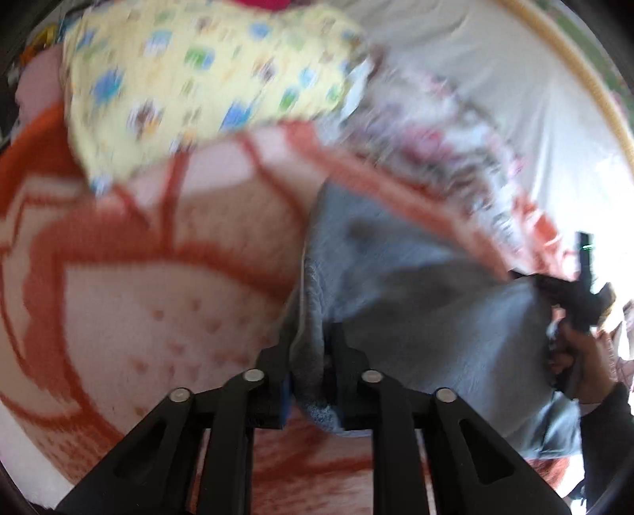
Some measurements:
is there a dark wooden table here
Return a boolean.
false
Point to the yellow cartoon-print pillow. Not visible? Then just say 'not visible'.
[206, 79]
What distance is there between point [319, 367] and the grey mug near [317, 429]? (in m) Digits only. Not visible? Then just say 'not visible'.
not visible
